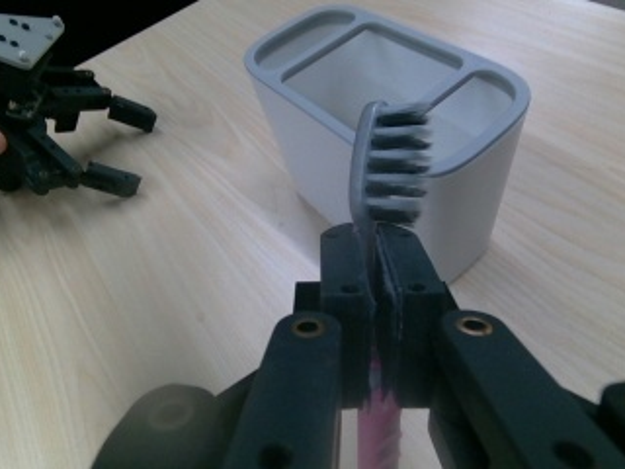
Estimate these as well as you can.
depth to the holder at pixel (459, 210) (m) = 0.193
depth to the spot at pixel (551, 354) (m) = 0.222
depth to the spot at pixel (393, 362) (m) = 0.081
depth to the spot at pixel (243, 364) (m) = 0.255
